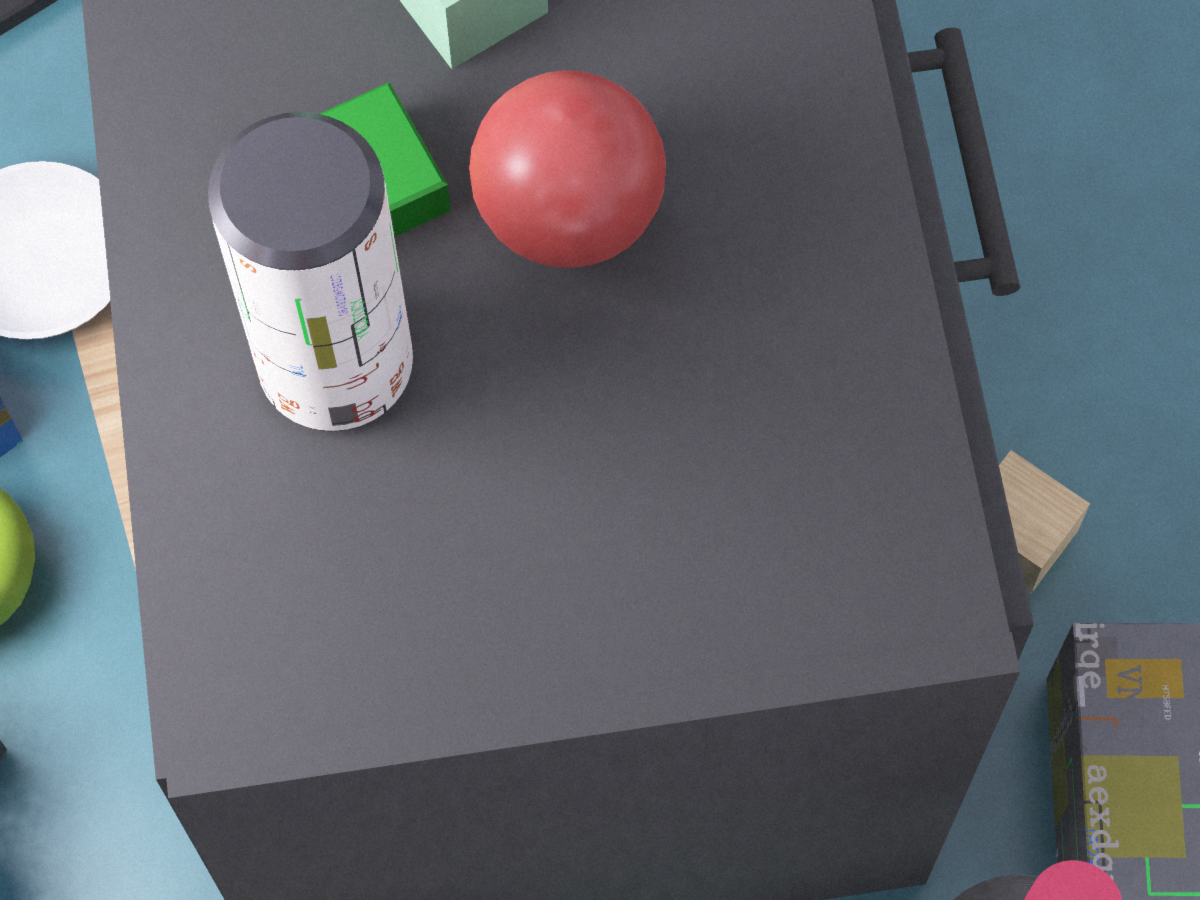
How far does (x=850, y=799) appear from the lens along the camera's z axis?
3.407ft

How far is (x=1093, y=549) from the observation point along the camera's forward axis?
49.26 inches

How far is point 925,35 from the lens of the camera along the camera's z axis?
4.432ft

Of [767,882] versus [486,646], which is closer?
[486,646]

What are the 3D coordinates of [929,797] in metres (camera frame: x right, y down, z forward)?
(0.124, 0.131, 1.054)

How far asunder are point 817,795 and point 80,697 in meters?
0.369

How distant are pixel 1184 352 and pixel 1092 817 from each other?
0.859ft

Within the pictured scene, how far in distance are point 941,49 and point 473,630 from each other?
1.065ft

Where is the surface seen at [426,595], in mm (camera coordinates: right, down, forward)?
(-58, 48, 927)

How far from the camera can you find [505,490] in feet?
3.088

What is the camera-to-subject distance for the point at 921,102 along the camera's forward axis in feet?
4.386

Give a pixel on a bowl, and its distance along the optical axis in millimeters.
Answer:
(50, 250), 1304 millimeters

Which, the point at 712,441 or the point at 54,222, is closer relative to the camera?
the point at 712,441

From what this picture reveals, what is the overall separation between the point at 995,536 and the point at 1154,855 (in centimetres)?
23.1

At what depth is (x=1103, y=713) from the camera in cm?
114.1

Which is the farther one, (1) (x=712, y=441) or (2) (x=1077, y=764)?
(2) (x=1077, y=764)

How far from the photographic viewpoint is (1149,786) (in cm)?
112.9

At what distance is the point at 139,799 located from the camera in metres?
1.210

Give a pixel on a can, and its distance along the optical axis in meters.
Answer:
[314, 268], 0.830 meters
